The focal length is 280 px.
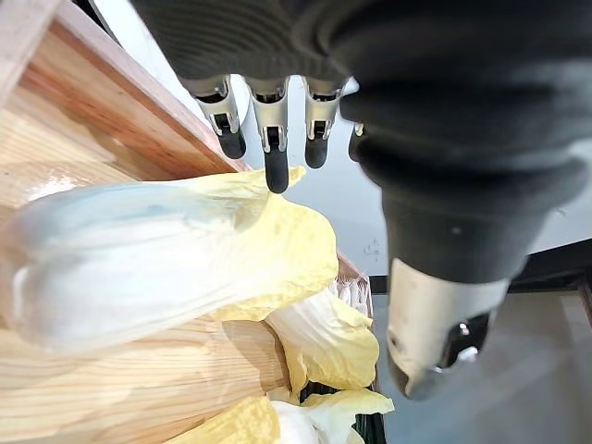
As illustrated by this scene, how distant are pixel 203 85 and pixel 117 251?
75 millimetres

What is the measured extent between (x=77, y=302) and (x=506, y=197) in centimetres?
13.6

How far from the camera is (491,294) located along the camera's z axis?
65 millimetres

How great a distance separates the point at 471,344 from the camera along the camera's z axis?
0.073 m

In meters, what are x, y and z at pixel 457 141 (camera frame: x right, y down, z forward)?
(0.027, -0.016, 0.050)

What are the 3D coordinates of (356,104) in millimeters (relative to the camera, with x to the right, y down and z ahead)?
(11, -27, 60)

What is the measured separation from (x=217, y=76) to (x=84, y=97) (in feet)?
0.301

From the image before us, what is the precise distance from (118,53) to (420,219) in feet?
0.484

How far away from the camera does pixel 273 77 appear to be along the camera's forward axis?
78 mm

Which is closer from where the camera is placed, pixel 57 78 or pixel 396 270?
pixel 396 270

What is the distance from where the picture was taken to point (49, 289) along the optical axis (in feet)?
0.322

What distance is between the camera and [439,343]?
7.4 centimetres

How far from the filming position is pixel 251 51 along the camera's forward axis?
6.8 cm

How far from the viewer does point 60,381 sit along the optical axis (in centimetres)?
11.8

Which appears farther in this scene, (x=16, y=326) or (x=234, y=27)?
(x=16, y=326)

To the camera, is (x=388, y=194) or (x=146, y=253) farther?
(x=146, y=253)

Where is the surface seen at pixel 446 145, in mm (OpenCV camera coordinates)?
(26, -16, 52)

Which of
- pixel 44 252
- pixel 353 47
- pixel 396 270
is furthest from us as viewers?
pixel 44 252

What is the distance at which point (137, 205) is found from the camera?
4.93 inches

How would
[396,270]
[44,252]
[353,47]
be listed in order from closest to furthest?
[353,47] < [396,270] < [44,252]

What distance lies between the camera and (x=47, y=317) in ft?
0.321

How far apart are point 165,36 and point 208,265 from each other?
0.105 meters

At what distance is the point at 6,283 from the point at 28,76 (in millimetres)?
90
